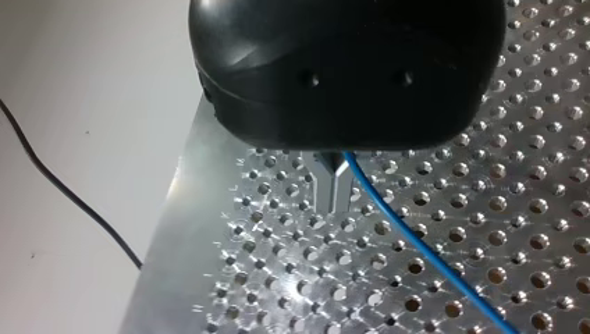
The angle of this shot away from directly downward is 33°.
